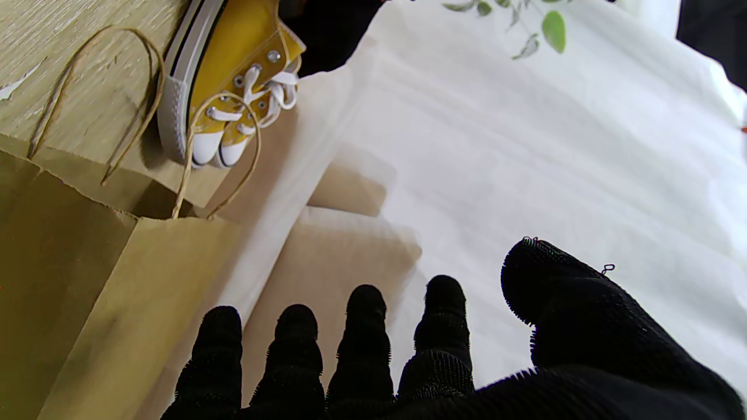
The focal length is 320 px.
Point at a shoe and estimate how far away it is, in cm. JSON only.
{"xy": [234, 51], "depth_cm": 27.6}
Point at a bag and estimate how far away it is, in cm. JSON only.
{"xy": [110, 270], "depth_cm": 14.0}
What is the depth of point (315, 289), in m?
0.531
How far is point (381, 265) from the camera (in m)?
0.564
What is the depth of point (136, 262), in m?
0.159
